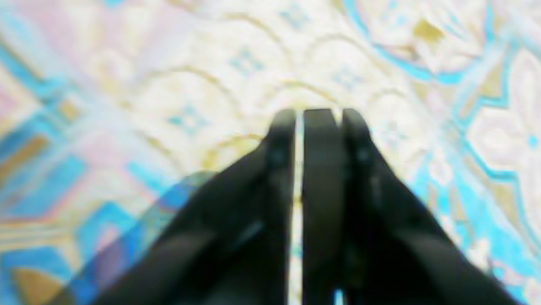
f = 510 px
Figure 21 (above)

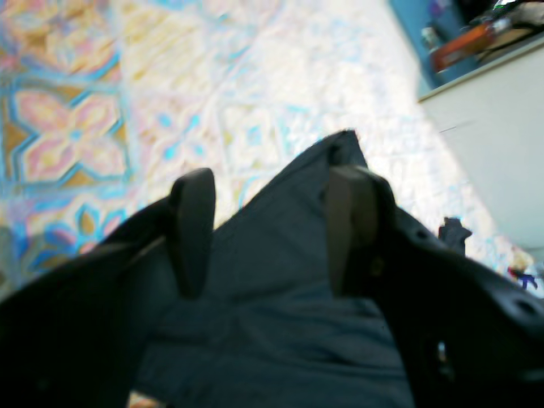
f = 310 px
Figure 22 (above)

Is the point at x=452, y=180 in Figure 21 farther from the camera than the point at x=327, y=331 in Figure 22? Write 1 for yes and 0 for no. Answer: 0
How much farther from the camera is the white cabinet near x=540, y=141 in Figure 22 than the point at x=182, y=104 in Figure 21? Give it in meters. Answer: 0.545
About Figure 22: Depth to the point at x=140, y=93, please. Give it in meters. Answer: 0.283
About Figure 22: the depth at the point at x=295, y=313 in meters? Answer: 0.335
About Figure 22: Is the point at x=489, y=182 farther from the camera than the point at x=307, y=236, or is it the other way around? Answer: point at x=489, y=182
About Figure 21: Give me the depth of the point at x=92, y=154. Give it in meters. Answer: 0.143
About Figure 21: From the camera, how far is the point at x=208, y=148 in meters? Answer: 0.157
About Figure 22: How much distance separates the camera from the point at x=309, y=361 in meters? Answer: 0.335
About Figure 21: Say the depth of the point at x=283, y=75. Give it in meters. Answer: 0.174
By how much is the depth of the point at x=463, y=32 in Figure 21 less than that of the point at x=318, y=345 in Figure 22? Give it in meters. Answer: 0.128
